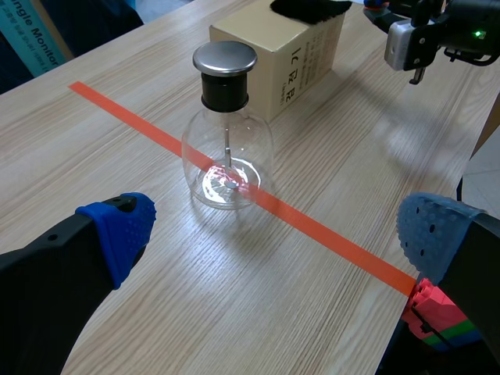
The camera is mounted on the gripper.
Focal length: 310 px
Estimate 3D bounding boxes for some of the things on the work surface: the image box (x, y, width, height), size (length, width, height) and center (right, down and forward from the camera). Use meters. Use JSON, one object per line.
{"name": "clear glass jar", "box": [182, 108, 91, 101], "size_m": [0.085, 0.048, 0.104], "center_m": [-0.020, -0.020, 0.299]}

